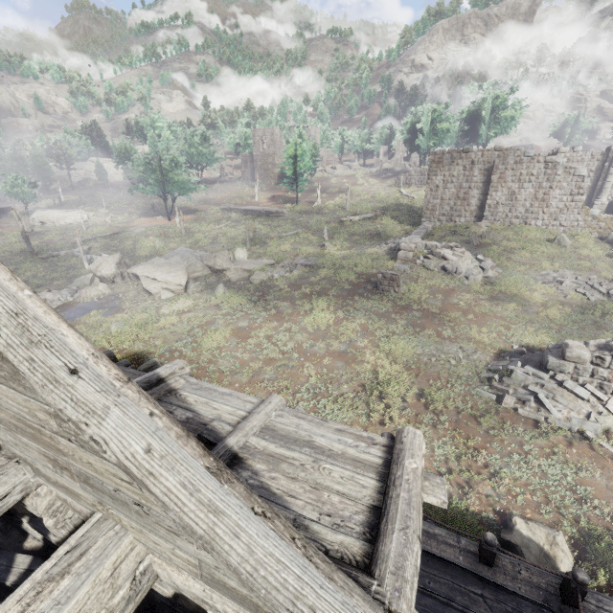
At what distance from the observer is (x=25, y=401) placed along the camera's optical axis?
274cm

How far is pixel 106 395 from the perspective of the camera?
2.07 metres

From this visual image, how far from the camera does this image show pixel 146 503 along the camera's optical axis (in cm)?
245

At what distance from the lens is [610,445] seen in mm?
8820

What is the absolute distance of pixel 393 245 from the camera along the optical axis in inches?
926

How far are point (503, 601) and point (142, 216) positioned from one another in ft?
195

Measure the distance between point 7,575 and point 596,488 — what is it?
497 inches

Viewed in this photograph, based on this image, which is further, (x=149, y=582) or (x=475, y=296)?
(x=475, y=296)

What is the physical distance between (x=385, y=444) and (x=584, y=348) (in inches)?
400

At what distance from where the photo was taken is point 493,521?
734cm

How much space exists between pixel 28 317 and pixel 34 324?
68 millimetres

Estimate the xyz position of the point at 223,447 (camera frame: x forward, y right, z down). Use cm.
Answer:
(389, -105, 179)

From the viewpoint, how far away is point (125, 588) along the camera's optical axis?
9.34ft

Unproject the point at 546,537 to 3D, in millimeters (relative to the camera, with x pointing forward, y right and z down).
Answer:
(6703, 5247, 5059)

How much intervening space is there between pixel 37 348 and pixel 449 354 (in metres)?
13.5

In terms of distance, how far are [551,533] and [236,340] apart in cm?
1169

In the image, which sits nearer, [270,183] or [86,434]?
[86,434]

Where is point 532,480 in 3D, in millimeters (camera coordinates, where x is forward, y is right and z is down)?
(8148, 5997, 4622)

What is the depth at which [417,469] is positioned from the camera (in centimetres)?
368

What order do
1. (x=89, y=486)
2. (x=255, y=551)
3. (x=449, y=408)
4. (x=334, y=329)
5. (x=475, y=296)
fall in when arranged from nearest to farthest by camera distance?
(x=255, y=551), (x=89, y=486), (x=449, y=408), (x=334, y=329), (x=475, y=296)

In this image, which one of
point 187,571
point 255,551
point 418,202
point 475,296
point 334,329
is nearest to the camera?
point 255,551

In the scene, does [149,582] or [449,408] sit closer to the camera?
[149,582]

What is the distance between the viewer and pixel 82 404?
6.57 feet
